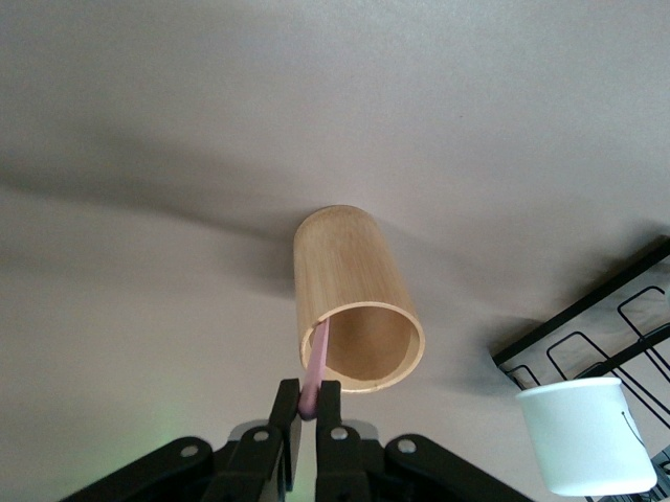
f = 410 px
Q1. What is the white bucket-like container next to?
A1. It is next to the black wire rack.

Q2. What is the depth value of the spot at 71,147, in centimetres? Round it.
A2. 29

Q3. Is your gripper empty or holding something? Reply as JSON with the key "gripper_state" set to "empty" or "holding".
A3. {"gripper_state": "holding"}

Q4. In this picture, how far from the camera is the spot at 336,432, in centimetres? Round it.
A4. 12

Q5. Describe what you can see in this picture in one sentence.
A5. A black two-fingered gripper holds a slim pink stick at the mouth of a light wooden cylinder on a pale surface, with a white bucket-like container and a black wire rack off to the right.

